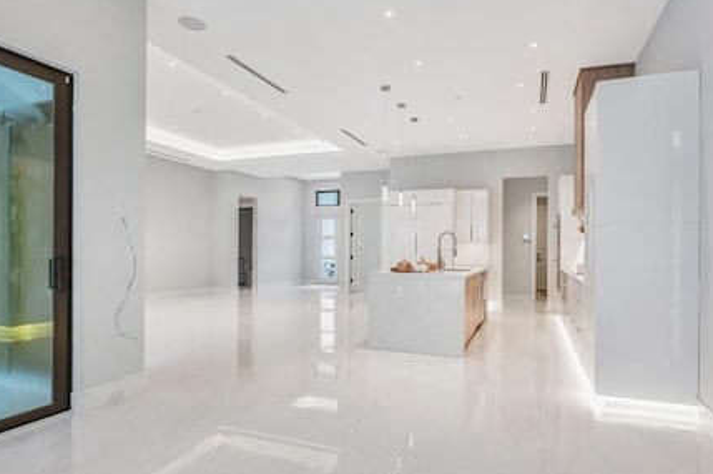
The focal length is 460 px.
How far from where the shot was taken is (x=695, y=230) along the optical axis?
306 centimetres

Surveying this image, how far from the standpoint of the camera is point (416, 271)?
208 inches

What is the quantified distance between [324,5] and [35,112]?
248 cm

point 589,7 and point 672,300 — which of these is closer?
point 672,300

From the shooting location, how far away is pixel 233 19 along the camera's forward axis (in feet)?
14.7

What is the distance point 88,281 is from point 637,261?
13.0 feet

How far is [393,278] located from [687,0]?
140 inches

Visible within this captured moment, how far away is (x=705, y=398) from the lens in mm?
2928

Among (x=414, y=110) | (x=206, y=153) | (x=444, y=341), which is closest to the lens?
(x=444, y=341)

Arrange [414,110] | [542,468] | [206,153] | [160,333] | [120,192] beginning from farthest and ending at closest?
1. [206,153]
2. [414,110]
3. [160,333]
4. [120,192]
5. [542,468]

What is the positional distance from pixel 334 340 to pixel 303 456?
10.9 feet

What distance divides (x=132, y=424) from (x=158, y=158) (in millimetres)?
8988

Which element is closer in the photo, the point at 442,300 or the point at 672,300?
the point at 672,300

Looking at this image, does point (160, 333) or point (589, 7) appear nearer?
point (589, 7)

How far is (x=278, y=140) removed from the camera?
1059 cm

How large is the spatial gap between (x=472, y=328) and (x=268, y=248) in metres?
8.70

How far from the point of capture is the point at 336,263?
1501 cm

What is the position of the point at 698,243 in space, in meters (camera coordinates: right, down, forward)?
(2.31, 0.05, 3.04)

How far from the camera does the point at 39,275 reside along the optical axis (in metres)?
3.13

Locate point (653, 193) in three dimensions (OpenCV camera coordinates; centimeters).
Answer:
(210, -30, 321)

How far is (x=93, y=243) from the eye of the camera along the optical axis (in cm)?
341

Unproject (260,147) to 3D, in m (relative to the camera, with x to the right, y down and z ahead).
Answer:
(-2.32, -2.14, 11.21)

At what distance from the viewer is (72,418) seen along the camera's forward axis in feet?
10.2
